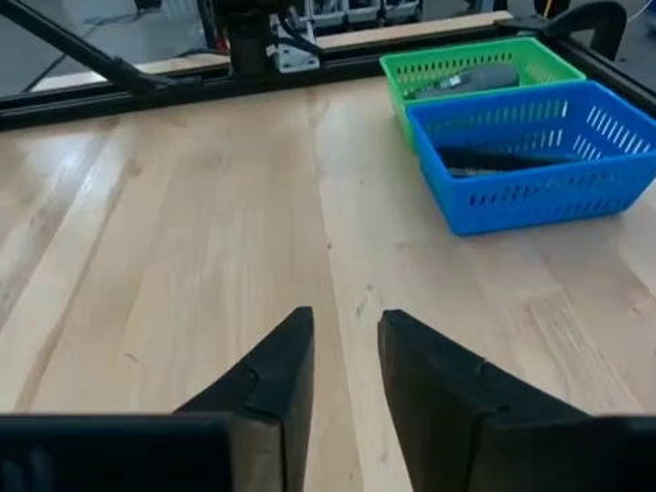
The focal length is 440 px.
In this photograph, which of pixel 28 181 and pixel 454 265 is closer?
pixel 454 265

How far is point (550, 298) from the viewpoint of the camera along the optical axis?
28.2 centimetres

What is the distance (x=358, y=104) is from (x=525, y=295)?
1.000 feet

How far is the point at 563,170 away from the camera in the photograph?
0.288m

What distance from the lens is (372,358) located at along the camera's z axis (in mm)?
259

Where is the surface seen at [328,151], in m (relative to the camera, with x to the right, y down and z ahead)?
(0.000, -0.092, 0.433)

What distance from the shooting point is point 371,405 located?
238 millimetres

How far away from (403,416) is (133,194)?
381 mm

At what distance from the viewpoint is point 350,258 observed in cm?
32.0

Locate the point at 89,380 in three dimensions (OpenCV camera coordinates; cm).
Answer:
(-14.4, 8.1, 25.7)

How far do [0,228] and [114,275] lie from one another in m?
0.151

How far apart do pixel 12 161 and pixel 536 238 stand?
53.3 cm

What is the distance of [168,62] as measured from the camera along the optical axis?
25.20 inches

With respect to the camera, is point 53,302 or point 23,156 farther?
point 23,156

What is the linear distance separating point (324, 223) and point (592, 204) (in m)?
0.189

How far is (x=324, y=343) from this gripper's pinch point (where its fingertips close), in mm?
163

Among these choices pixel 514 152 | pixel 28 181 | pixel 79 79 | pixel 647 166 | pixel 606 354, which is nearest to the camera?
pixel 606 354

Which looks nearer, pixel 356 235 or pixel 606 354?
pixel 606 354

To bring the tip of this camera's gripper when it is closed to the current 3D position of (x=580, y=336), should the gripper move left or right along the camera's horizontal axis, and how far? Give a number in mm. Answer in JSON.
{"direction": "right", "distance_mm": 141}

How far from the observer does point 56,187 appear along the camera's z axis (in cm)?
42.6

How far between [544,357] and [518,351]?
0.014 m

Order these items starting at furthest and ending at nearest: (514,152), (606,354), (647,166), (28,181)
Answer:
1. (28,181)
2. (514,152)
3. (647,166)
4. (606,354)

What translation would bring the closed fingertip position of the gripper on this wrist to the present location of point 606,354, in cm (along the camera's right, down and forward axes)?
(15.0, 4.1, 14.3)

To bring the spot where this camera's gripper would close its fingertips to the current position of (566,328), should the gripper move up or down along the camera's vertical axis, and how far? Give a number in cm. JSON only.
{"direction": "down", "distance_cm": 2.9}

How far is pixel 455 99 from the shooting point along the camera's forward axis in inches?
14.37

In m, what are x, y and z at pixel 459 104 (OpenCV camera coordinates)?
(0.106, -0.114, 0.365)

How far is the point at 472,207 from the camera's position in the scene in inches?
11.95
